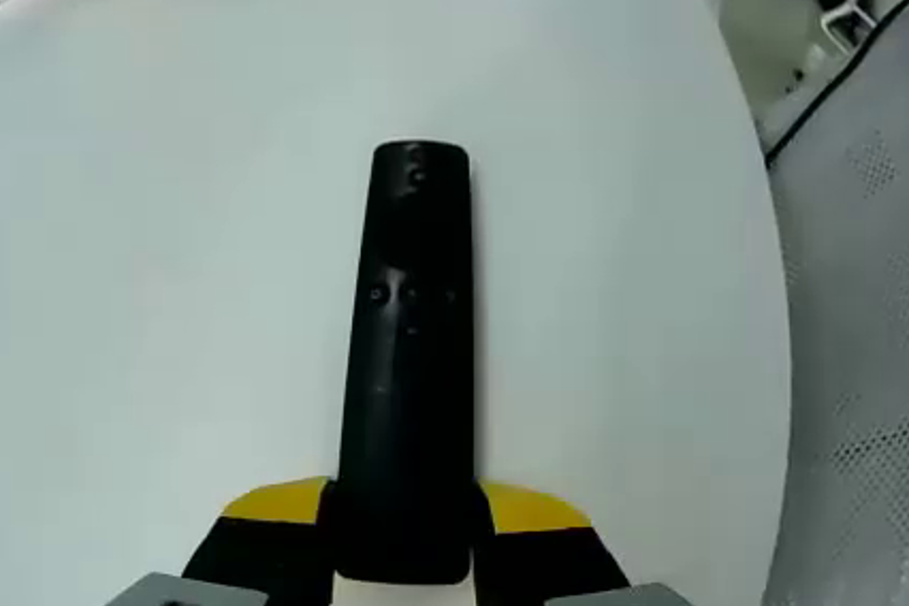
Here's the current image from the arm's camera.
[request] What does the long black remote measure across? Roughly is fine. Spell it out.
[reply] Thirty-five millimetres
